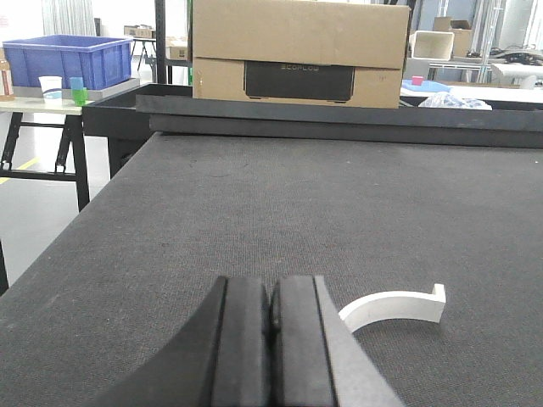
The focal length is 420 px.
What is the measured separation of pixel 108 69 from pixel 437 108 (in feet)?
3.571

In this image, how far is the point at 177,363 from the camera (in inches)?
2.77

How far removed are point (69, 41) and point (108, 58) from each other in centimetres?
28.0

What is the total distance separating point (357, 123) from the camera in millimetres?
915

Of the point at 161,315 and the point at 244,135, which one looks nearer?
the point at 161,315

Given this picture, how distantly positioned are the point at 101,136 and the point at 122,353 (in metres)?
1.054

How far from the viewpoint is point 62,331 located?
12.84 inches

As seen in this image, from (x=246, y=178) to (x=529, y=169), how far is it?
550mm

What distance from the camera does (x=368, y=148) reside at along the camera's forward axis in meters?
0.874

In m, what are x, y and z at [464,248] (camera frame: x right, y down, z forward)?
(0.235, 0.073, 0.488)

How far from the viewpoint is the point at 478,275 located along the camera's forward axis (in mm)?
432

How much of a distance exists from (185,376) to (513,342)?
359 mm

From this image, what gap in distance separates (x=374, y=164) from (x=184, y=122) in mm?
405

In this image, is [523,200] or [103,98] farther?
[103,98]

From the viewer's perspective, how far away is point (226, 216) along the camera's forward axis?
1.756 feet

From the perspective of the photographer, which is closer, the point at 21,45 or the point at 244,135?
the point at 244,135

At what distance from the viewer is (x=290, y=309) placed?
3.54 inches

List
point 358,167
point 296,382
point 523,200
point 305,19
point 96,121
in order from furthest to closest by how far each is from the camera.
point 96,121
point 305,19
point 358,167
point 523,200
point 296,382

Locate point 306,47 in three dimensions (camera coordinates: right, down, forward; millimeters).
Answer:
(96, -293, 888)

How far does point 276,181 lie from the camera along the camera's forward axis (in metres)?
0.670

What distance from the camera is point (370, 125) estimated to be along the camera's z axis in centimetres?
92.3

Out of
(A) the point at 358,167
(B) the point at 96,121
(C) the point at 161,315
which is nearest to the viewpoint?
(C) the point at 161,315

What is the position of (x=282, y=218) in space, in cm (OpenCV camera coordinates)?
(2.8, 4.2, 53.8)
